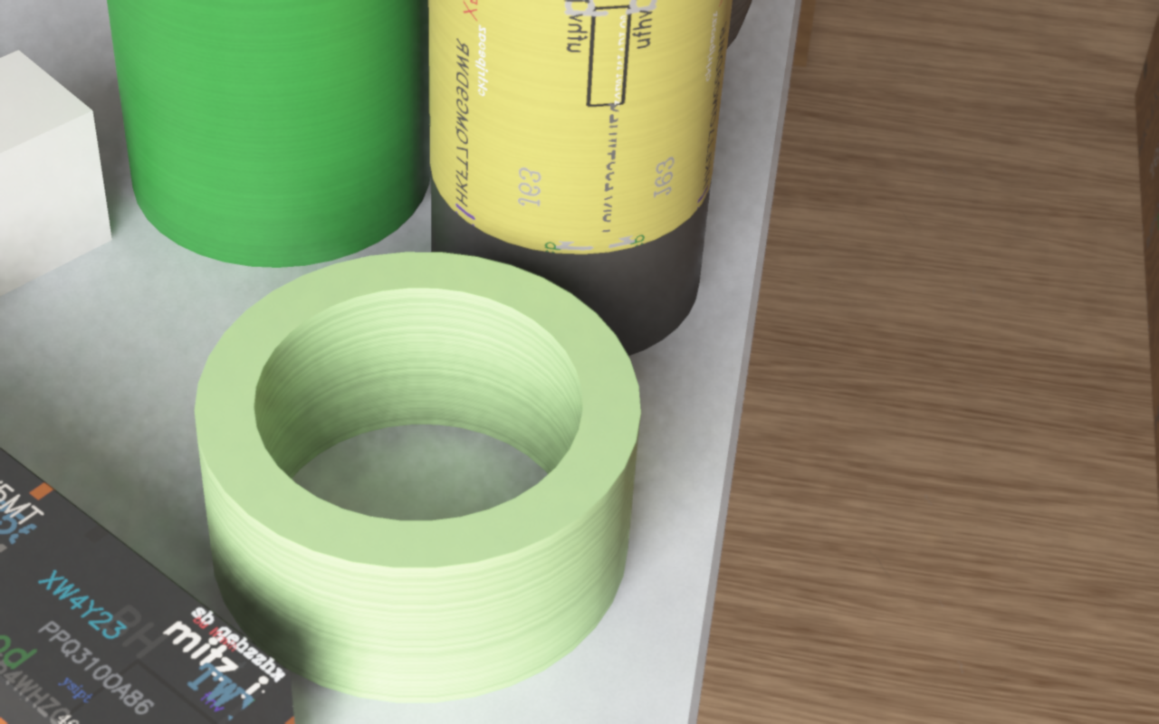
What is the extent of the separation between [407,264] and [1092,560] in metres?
0.899

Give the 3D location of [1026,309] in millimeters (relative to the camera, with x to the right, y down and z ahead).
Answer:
(322, -37, 1486)

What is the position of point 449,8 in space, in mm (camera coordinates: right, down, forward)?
(-31, -85, 498)

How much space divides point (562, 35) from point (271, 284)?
0.444 feet

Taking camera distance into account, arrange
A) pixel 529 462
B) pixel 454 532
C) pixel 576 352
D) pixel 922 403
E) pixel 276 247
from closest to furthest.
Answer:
pixel 454 532, pixel 576 352, pixel 529 462, pixel 276 247, pixel 922 403

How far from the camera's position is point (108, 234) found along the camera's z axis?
58.4 centimetres

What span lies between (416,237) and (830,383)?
86.1 cm

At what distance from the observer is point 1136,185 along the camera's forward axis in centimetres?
159.5

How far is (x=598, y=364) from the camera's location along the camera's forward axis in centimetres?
48.9

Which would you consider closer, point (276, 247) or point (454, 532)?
point (454, 532)

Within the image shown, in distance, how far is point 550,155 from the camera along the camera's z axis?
1.667 ft

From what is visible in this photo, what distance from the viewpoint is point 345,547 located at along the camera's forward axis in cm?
44.5

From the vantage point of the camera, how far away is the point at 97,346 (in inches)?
21.85

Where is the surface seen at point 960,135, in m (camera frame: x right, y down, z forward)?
(0.301, -0.179, 1.631)

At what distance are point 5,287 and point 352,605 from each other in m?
0.173

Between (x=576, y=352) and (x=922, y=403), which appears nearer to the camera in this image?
(x=576, y=352)

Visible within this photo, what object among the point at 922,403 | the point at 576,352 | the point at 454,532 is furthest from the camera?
the point at 922,403

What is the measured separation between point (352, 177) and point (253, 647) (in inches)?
6.76

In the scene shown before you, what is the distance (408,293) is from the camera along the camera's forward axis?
507mm

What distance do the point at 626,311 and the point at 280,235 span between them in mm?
101

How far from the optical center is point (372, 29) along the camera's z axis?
0.539 metres

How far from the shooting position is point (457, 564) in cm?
44.3

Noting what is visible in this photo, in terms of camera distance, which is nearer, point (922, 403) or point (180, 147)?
point (180, 147)
